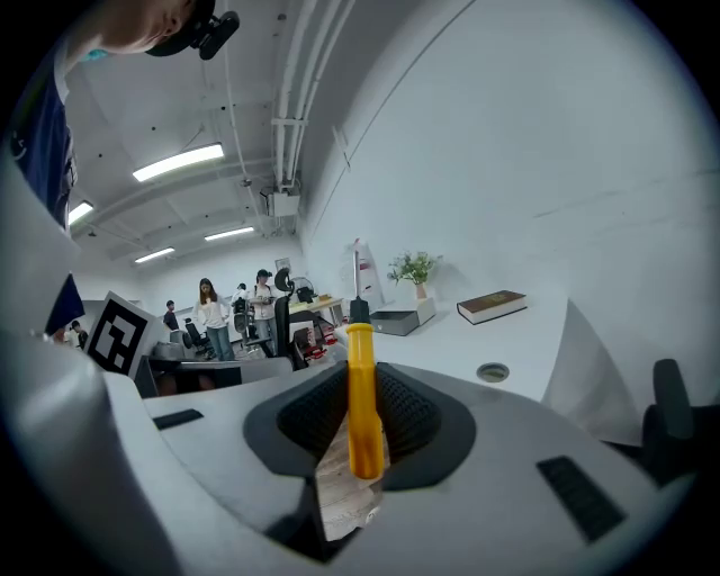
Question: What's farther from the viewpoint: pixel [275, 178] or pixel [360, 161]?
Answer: pixel [275, 178]

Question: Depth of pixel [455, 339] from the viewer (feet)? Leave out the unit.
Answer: 1.6

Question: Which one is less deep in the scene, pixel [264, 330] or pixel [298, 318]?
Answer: pixel [298, 318]

